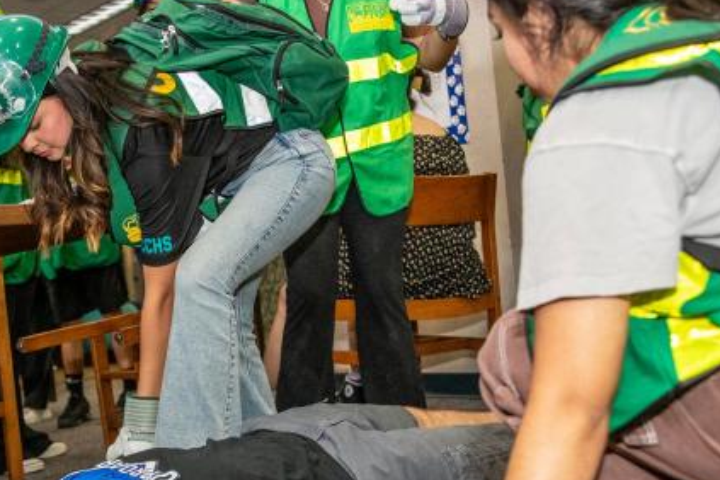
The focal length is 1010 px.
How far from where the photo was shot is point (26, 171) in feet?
7.20

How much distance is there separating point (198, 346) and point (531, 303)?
1.21 meters

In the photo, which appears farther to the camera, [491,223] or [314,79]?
[491,223]

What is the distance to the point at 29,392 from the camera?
4.41m

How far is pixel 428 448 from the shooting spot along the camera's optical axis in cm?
199

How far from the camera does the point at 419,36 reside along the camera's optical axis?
300 cm

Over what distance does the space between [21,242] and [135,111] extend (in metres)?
0.91

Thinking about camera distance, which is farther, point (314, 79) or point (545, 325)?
point (314, 79)

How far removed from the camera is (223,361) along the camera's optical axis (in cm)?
210

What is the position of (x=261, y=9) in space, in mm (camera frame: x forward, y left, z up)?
(2315, 225, 507)

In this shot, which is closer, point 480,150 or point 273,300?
point 273,300

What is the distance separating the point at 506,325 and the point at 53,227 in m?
1.20

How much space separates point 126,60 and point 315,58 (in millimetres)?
421

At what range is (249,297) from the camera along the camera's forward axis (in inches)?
91.8

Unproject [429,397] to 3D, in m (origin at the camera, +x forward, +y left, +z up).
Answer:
(4.34, -0.29, -0.67)

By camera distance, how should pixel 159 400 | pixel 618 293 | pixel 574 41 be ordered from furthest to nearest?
1. pixel 159 400
2. pixel 574 41
3. pixel 618 293

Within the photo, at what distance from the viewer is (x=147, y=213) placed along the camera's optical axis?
2.20 m

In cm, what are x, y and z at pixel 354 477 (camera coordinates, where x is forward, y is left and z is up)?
(190, 1, -45)

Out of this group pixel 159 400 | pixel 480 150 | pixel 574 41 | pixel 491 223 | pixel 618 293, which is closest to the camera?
pixel 618 293

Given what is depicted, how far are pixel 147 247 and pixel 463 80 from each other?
2.41 metres

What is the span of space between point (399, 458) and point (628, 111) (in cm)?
111

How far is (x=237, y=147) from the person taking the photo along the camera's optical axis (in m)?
2.28

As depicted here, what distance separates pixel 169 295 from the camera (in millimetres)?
2225
